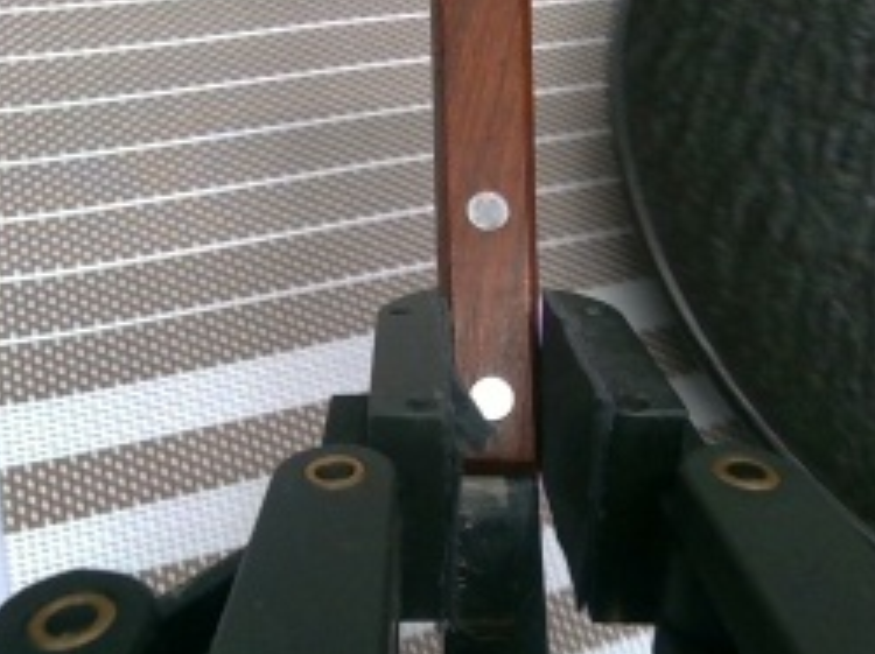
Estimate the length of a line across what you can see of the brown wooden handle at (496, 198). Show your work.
Actual size ~ 1.2 cm
Edge pixels: (440, 200), (534, 198)
Apparent size = sqrt((534 - 440)**2 + (200 - 198)**2) = 94 px
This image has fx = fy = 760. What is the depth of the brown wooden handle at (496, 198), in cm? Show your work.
Depth = focal length * actual size / apparent size = 760 * 1.2 / 94 = 9.7 cm
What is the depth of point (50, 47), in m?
0.165
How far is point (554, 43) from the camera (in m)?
0.184
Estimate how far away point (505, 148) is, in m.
0.099
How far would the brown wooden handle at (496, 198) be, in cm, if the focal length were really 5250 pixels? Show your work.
Depth = focal length * actual size / apparent size = 5250 * 1.2 / 94 = 67.0 cm
